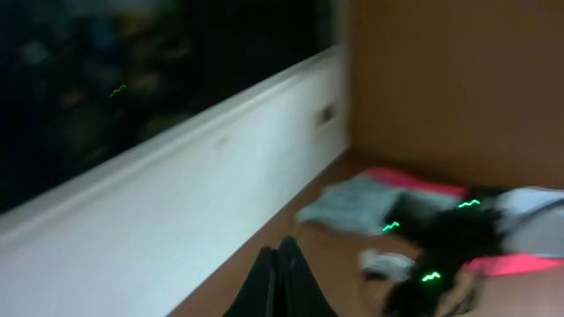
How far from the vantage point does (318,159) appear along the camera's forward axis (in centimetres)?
100.5

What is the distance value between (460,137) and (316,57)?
49.6cm

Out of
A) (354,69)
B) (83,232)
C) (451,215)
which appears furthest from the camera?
(354,69)

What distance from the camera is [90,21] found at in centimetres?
41.6

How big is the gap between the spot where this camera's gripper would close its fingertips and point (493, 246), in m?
0.376

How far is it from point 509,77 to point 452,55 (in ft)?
0.473

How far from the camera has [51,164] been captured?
0.422 m

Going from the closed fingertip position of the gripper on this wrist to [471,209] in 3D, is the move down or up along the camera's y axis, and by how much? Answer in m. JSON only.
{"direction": "down", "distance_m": 0.032}

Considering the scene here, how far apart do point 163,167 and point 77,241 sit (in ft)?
0.597

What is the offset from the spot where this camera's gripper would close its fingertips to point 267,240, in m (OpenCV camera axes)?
(-0.044, 0.199, 0.718)

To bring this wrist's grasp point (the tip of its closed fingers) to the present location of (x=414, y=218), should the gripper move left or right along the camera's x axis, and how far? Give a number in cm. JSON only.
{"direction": "right", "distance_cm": 19.0}

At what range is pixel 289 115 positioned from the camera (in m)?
0.808

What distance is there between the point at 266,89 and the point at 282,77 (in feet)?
0.221

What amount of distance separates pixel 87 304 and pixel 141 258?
0.110 meters

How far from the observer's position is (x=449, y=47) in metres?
0.756

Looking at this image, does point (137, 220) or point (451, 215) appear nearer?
point (451, 215)

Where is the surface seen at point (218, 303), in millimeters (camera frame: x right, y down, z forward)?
(-152, 343, 676)

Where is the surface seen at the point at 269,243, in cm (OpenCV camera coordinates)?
(-3.9, 23.8, 80.7)

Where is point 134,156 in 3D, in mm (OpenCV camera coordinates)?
(-263, -5, 503)

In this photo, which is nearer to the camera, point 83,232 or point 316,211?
point 83,232

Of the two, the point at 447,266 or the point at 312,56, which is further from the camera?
the point at 312,56

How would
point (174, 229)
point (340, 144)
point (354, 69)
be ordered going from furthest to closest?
point (340, 144)
point (354, 69)
point (174, 229)

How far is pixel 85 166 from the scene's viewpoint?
457mm

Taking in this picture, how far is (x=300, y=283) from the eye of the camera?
6.7cm

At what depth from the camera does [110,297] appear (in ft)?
1.780

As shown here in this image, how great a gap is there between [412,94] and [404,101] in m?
0.036

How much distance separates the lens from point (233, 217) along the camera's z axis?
2.463 feet
